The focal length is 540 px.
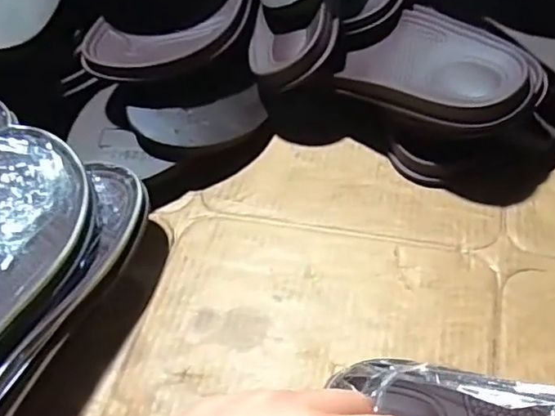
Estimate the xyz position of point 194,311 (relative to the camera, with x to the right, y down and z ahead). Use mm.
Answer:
(-54, 72, 377)

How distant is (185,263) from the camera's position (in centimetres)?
40.5

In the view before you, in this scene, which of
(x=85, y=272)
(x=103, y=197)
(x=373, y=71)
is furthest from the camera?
(x=373, y=71)

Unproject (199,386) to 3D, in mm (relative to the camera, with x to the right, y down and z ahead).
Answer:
(-48, 114, 343)

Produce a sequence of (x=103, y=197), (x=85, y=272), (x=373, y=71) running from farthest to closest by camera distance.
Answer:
(x=373, y=71) → (x=103, y=197) → (x=85, y=272)

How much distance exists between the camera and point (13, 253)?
0.344 m

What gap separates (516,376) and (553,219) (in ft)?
0.443

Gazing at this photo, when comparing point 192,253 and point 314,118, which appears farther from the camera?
point 314,118

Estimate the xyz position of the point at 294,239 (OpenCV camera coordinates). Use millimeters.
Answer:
(15, 24, 401)

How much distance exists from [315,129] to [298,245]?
12.3 cm

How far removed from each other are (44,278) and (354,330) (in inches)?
7.37

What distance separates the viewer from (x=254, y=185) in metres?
0.445

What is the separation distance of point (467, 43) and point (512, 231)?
0.484 ft

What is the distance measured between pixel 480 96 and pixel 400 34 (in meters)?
0.098

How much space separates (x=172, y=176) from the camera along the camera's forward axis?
0.442 metres

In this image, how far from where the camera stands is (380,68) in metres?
0.442

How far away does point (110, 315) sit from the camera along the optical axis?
37.8 centimetres

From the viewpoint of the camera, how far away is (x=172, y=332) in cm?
37.0

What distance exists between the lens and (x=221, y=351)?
0.356 meters

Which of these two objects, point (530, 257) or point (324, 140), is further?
point (324, 140)

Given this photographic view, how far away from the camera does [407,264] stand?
0.378 metres

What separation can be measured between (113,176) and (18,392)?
0.153 m

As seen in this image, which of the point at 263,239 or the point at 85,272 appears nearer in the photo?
the point at 85,272
